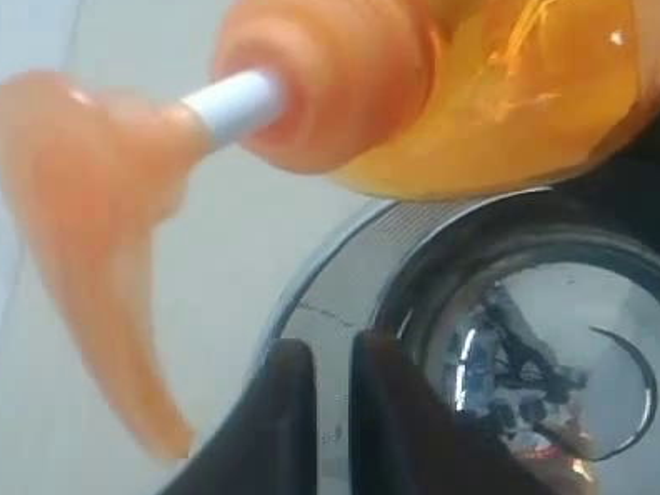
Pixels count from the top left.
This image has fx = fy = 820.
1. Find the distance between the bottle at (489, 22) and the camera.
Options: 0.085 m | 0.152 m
0.152 m
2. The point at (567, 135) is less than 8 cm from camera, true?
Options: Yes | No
No
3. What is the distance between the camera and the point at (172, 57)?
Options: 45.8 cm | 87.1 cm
45.8 cm
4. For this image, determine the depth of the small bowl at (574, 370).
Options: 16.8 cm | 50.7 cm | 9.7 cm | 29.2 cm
29.2 cm
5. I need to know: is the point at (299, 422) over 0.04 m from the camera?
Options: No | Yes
Yes
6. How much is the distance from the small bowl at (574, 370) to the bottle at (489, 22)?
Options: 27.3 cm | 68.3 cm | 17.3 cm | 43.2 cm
17.3 cm
